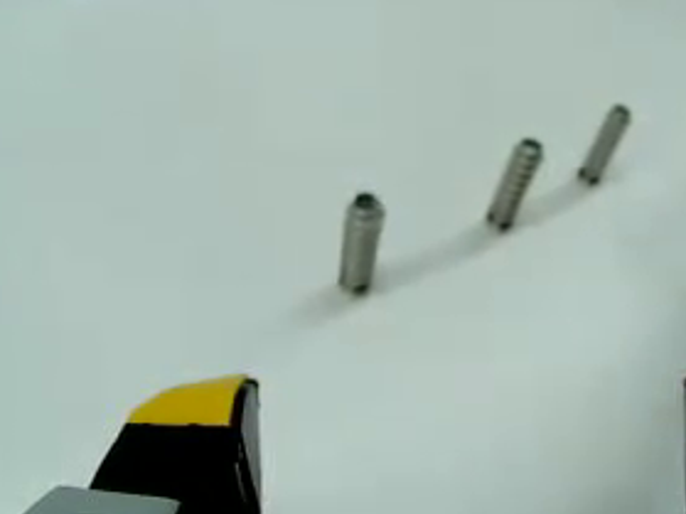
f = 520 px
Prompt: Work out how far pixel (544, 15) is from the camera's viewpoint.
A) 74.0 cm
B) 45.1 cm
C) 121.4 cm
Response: B

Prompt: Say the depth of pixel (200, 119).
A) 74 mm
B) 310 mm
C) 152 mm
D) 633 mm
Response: B

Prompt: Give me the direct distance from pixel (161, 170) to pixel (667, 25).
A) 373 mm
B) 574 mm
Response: B

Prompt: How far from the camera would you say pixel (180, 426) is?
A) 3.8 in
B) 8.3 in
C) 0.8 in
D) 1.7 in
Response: A

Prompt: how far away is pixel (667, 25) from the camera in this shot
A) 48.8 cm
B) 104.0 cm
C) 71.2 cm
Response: A

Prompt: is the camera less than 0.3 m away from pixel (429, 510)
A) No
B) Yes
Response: B

